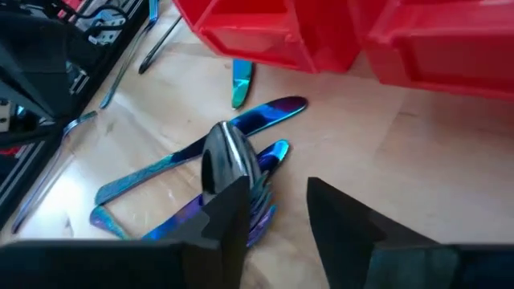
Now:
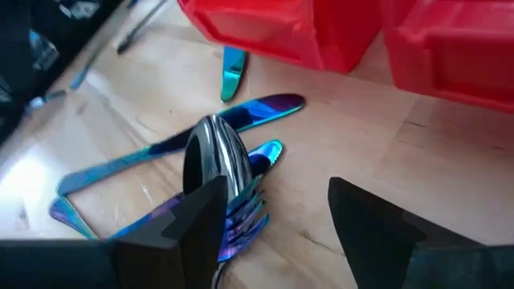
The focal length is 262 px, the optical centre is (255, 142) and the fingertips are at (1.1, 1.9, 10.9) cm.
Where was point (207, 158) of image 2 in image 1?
[221, 161]
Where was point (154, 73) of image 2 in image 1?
[172, 88]
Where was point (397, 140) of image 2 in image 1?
[392, 130]
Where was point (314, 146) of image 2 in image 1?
[317, 142]
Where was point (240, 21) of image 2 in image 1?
[242, 35]
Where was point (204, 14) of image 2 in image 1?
[211, 32]
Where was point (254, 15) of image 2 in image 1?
[253, 30]
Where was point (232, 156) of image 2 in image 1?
[243, 157]
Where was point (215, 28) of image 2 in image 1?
[222, 43]
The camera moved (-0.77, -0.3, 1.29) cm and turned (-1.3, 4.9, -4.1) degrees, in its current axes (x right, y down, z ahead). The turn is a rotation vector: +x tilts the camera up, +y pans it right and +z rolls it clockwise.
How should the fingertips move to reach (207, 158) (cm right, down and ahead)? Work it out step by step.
In image 1: (221, 161)
Lens distortion: small
With the camera's turn undone = (221, 161) rotated by (1.3, -4.9, 4.1) degrees = (197, 152)
Disparity in x = 197 − 207 = -10 px
Pixels from centre = 197 − 255 = -58 px
Depth = (focal length × move right − pixels from centre × move ahead) / disparity = (262 × (-0.77) − (-58) × 1.29) / (-10) = (-201.74 − (-74.82)) / (-10) = -126.92 / (-10) = 12.7 cm
Right of the camera = (x − centre x) × depth / focal length = (207 − 255) × 12.7 / 262 = -2.3 cm
Down from the camera = (y − centre y) × depth / focal length = (158 − 142) × 12.7 / 262 = 0.8 cm
Offset = (right, down, depth) − fingertips = (-2.3, 0.8, 12.7) − (1.1, 1.9, 10.9) = (-3.4, -1.1, 1.8) cm
Is that point where the fingertips would close? no
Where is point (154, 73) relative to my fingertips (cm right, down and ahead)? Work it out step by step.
In image 1: (172, 88)
Lens distortion: small
With the camera's turn undone = (172, 88) rotated by (1.3, -4.9, 4.1) degrees = (151, 73)
Disparity in x = 151 − 154 = -3 px, too small to triangulate
Depth ≈ 23.6 cm
Right of the camera = (x − centre x) × depth / focal length = (154 − 255) × 23.6 / 262 = -9.1 cm
Down from the camera = (y − centre y) × depth / focal length = (73 − 142) × 23.6 / 262 = -6.2 cm
Offset = (right, down, depth) − fingertips = (-9.1, -6.2, 23.6) − (1.1, 1.9, 10.9) = (-10.2, -8.1, 12.7) cm
Is that point where the fingertips would close? no
